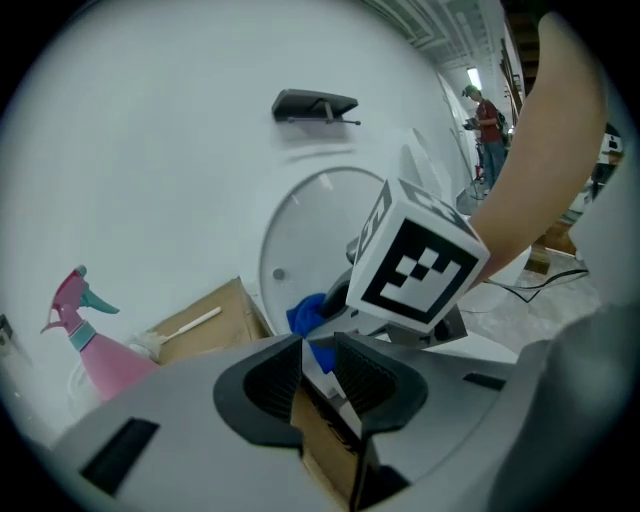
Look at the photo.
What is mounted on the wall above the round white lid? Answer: A grey holder with a small shelf
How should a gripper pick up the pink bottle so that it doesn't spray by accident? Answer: Grip it around the body and keep clear of the trigger.
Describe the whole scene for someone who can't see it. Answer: A wide fisheye view shows a gripper with dark jaws in front of a white wall, with a toilet and its raised round lid ahead. A bare arm reaches in from the right beside a cube with a black-and-white marker, and cleaning items are on the left. In the background, a person in a red top and jeans stands holding something.
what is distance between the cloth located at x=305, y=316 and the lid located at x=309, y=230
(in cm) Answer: 11.6 centimetres
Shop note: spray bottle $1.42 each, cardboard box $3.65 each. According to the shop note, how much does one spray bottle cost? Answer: $1.42
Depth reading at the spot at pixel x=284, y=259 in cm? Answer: 19.4 centimetres
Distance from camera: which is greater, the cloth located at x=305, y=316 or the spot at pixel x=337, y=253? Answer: the spot at pixel x=337, y=253
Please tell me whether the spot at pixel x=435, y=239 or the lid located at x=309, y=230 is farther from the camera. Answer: the lid located at x=309, y=230
